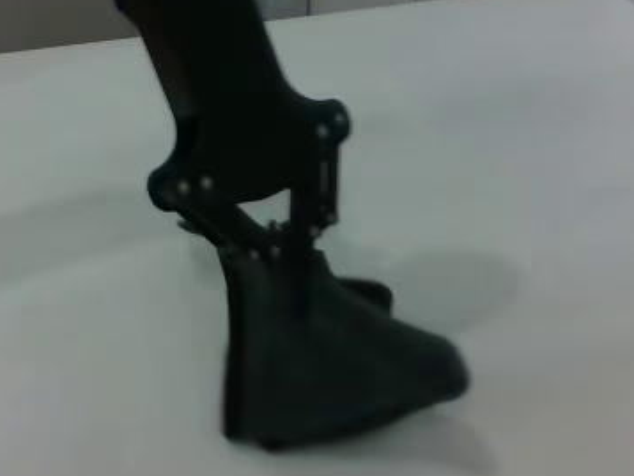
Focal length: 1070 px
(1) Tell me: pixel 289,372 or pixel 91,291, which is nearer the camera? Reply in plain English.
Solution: Of pixel 289,372 and pixel 91,291, the lower depth value goes to pixel 289,372.
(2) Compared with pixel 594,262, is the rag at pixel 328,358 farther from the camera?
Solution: Nope.
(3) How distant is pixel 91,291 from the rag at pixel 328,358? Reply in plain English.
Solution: distance from the rag at pixel 328,358 to pixel 91,291 is roughly 15 cm
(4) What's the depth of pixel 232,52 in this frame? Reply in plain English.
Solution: Pixel 232,52 sits 38 cm from the camera.
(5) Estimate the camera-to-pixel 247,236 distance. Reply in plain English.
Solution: The distance between the lens and pixel 247,236 is 41 cm.
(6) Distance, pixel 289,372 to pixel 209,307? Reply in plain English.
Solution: The straight-line distance between pixel 289,372 and pixel 209,307 is 10 cm.
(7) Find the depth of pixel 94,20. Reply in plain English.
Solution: The depth of pixel 94,20 is 190 cm.
